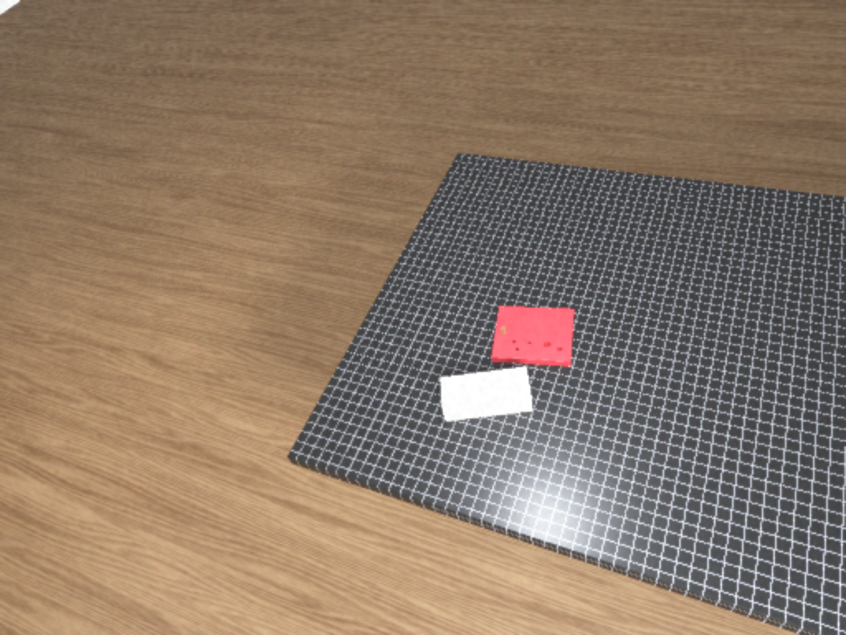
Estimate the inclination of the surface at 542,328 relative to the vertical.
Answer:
90 deg
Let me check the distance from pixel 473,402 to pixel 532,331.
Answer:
19 cm
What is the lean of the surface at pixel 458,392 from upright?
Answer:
90 deg
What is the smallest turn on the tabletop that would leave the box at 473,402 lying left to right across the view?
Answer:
2 deg
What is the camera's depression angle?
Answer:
50 deg
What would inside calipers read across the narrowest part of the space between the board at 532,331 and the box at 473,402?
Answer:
3 cm
